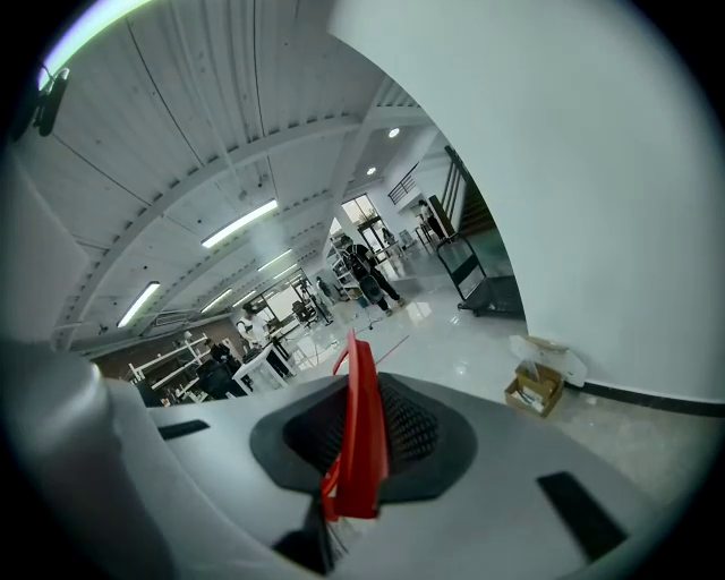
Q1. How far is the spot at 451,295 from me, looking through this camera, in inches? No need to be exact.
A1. The range from the camera to the spot at 451,295 is 95 in.

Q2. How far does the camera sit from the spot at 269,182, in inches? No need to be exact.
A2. The distance between the lens and the spot at 269,182 is 87 in.

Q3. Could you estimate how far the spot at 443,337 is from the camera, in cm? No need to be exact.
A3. The estimated depth of the spot at 443,337 from the camera is 173 cm.

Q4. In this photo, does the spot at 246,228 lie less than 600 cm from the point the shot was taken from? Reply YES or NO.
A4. YES

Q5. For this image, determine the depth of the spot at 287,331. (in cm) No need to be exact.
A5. The camera sees the spot at 287,331 at a depth of 497 cm.

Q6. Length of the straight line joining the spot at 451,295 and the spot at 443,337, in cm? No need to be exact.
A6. The distance of the spot at 451,295 from the spot at 443,337 is about 93 cm.

